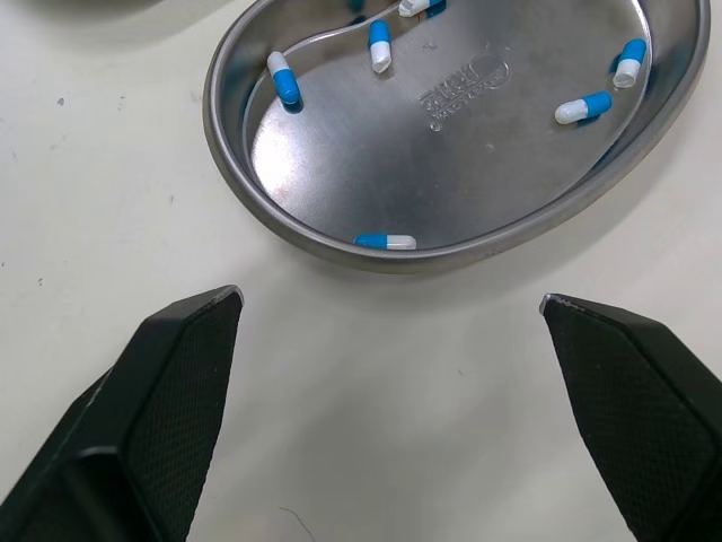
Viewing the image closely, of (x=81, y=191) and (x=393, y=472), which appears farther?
(x=81, y=191)

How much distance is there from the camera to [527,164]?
151 millimetres

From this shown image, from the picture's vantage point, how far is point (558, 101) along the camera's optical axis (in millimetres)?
157

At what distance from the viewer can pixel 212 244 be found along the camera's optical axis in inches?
5.82

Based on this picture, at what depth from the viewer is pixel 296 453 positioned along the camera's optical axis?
5.03 inches

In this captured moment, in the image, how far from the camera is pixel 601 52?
16.1 cm

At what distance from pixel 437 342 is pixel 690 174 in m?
0.109

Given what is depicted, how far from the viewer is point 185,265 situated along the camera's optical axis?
0.146 meters

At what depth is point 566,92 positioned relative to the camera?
0.158 meters

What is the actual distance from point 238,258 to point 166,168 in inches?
1.68

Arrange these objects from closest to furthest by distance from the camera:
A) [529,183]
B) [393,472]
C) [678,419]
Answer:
[678,419], [393,472], [529,183]

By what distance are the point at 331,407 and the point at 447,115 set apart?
0.352ft

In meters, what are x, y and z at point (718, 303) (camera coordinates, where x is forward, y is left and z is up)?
(0.141, -0.116, -0.009)

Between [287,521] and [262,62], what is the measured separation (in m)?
0.149

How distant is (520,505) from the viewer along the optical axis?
0.119m

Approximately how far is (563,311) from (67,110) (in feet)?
0.583

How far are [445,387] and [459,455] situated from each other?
1.9 centimetres

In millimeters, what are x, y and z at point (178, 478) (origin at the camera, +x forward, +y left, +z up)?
(66, 28, -31)

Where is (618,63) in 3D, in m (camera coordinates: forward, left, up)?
(0.157, -0.093, 0.077)

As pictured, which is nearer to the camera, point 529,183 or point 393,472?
point 393,472

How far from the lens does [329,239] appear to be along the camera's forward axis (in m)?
0.126

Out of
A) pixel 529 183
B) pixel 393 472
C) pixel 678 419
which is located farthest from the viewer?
pixel 529 183

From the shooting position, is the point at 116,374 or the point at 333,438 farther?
the point at 333,438
